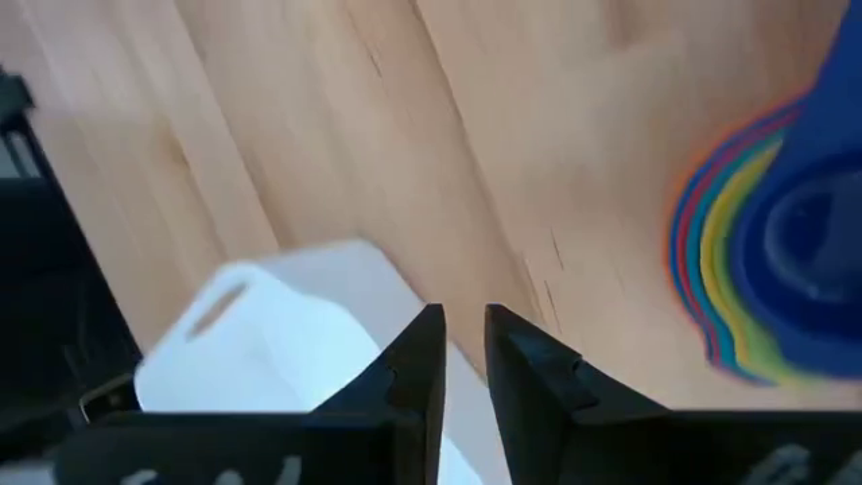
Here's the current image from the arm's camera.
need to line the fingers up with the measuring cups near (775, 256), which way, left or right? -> Pretty sure it's right.
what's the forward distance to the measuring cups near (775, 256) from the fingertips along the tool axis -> Looks like 0.4 in.
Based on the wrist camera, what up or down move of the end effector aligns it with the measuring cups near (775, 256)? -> Around 0.5 in up, I think.
